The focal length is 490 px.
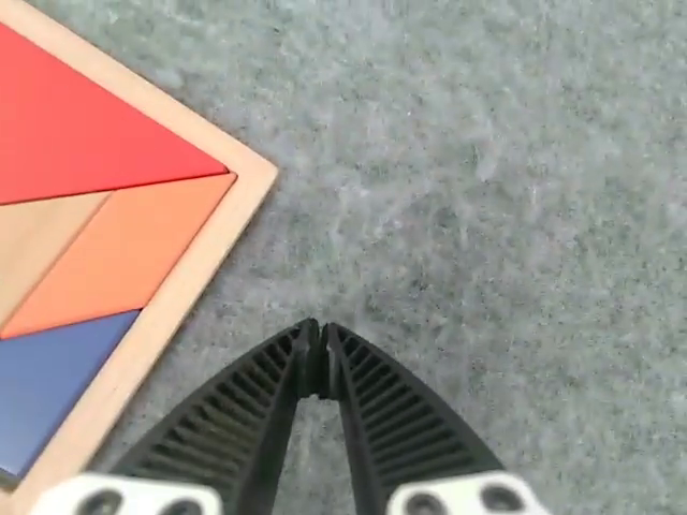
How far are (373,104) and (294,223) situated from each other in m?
0.055

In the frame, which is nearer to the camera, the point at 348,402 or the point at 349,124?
the point at 348,402

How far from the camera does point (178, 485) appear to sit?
74 mm

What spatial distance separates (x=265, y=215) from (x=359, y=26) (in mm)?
84

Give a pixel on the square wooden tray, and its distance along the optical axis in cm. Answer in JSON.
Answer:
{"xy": [177, 295], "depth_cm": 13.8}

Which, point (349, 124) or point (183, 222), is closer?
point (183, 222)

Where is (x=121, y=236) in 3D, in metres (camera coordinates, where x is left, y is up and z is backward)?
(0.061, 0.005, -0.137)

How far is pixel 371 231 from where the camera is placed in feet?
0.551

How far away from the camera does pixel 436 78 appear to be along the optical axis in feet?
0.621

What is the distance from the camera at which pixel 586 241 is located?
19.4cm

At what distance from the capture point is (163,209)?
0.142 m

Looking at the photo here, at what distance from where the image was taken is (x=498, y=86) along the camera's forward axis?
0.646ft

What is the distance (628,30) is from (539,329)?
0.499 feet

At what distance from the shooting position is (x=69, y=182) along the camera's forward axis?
13.7 centimetres

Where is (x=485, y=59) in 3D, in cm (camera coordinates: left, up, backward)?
(-6.0, 7.8, -19.8)

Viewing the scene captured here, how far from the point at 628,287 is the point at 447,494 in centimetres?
15.7

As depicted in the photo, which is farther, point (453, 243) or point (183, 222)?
point (453, 243)

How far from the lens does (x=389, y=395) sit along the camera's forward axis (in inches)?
3.94
